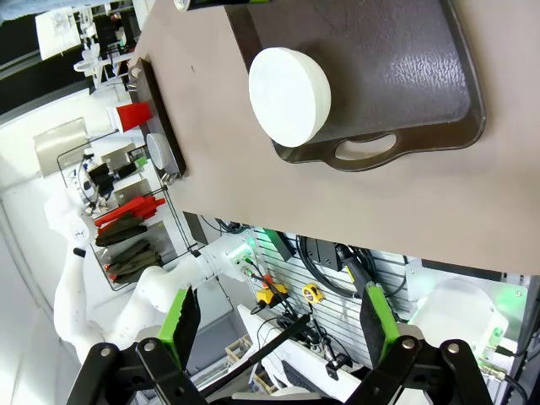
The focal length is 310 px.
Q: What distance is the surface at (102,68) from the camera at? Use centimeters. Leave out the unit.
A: 305.3
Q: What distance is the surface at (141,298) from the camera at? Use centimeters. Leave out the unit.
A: 89.4
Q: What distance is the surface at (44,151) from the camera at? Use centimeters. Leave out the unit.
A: 339.8
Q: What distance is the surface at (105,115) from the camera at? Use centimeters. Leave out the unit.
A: 379.7
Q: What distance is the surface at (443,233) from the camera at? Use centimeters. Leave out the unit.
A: 28.8
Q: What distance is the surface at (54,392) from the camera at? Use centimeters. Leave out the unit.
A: 245.6
